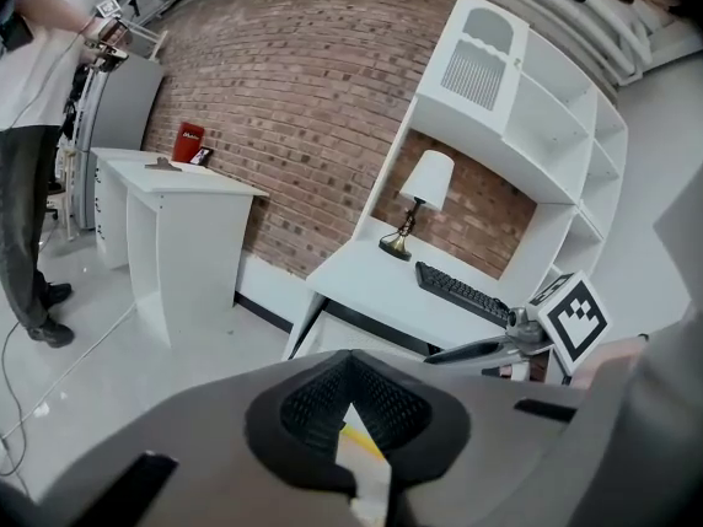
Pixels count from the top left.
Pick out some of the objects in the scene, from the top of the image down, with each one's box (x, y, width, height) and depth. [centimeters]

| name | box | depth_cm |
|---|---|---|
| table lamp | [379, 150, 75, 112] | 53.8 |
| white desk | [284, 240, 220, 119] | 34.4 |
| black keyboard | [415, 262, 94, 66] | 43.7 |

